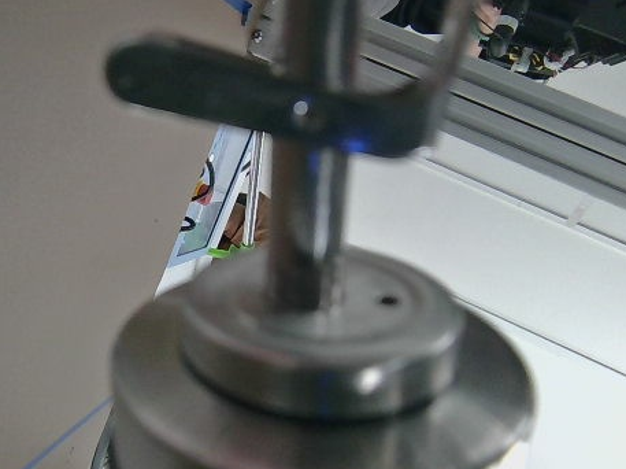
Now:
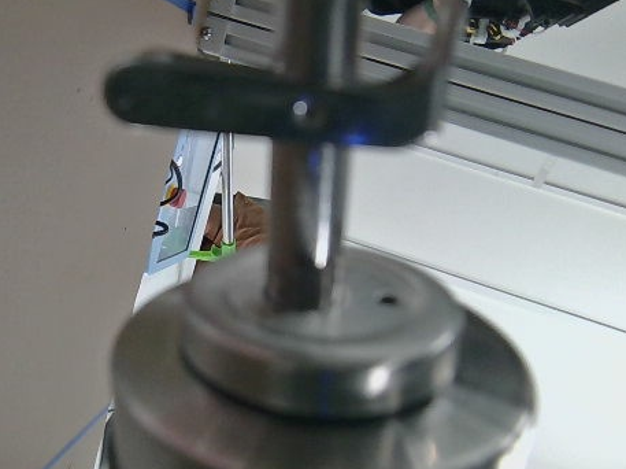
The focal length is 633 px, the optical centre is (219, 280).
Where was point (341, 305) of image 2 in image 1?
moved
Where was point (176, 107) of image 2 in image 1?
moved
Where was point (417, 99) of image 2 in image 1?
moved
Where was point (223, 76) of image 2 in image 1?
moved
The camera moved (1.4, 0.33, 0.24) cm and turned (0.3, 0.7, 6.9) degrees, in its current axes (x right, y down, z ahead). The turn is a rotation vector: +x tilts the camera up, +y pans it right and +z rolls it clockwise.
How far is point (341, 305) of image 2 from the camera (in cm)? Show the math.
Match in image 1: it moved, so can't triangulate
Depth by eye ≈ 15.5 cm
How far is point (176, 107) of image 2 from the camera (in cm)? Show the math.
Match in image 1: it moved, so can't triangulate
Depth by eye ≈ 12.1 cm
